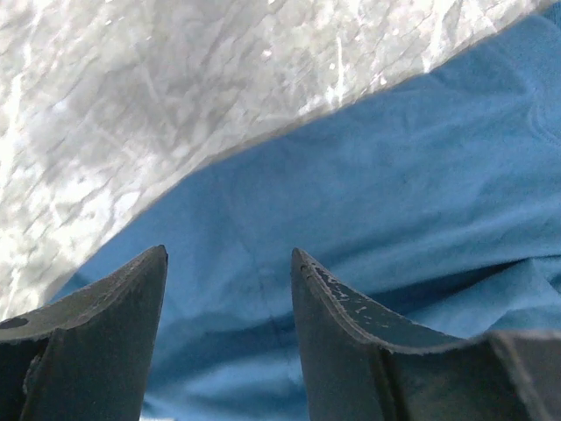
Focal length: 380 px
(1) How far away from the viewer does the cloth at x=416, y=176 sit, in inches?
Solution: Roughly 8.1 in.
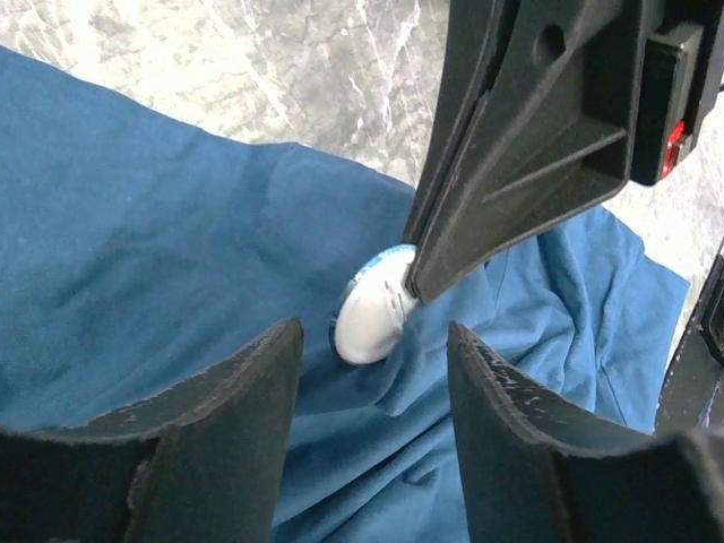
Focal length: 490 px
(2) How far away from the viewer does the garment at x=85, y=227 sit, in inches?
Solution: Roughly 7.6 in.
